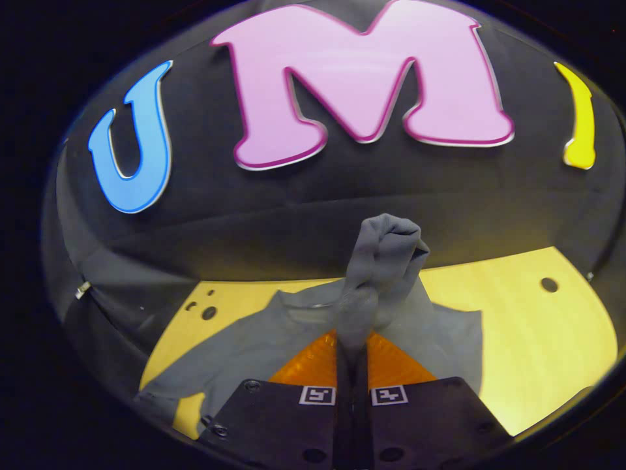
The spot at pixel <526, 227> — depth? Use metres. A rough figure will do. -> 0.27 metres
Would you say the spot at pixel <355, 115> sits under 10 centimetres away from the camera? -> no
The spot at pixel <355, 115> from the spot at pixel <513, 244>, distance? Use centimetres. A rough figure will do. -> 46 centimetres
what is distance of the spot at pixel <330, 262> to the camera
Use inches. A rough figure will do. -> 16 inches
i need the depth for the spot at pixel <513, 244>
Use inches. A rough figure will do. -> 12 inches
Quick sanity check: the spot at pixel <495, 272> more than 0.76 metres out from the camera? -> no
